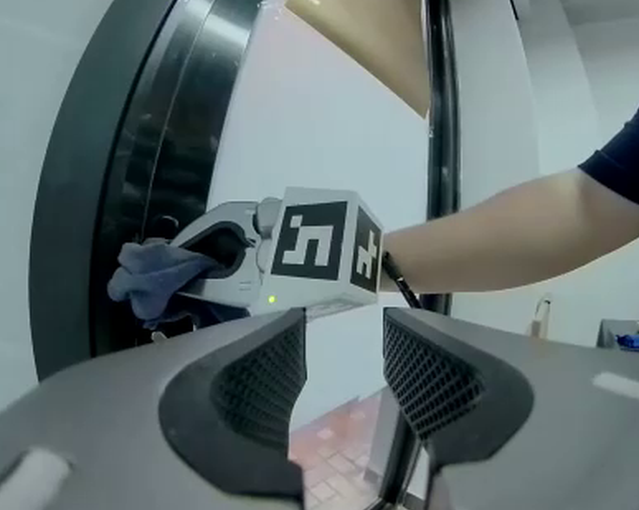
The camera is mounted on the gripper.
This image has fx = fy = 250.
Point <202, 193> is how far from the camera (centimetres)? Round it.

approx. 30 cm

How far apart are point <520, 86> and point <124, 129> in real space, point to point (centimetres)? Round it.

approx. 111 cm

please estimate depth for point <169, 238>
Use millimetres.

approx. 278 mm

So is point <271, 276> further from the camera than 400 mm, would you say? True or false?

false

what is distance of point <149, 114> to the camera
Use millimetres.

approx. 206 mm

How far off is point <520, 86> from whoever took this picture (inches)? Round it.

approx. 23 in

